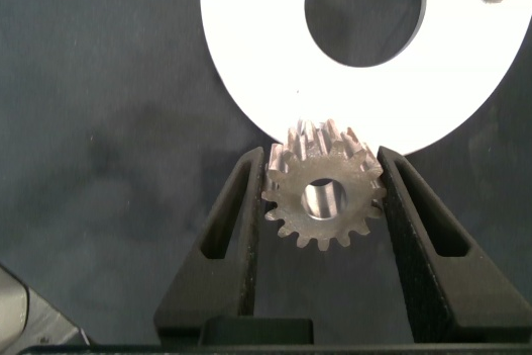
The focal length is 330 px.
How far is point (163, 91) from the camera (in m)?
0.159
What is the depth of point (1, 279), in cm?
26.9
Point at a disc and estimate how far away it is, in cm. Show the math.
Pixel: (264, 62)
Edges: (218, 72), (506, 72)
Apparent size = 506 - 218 = 288 px
Actual size ~ 12.5 cm
Depth = focal length * actual size / apparent size = 330 * 12.5 / 288 = 14.3 cm
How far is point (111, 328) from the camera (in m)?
0.218
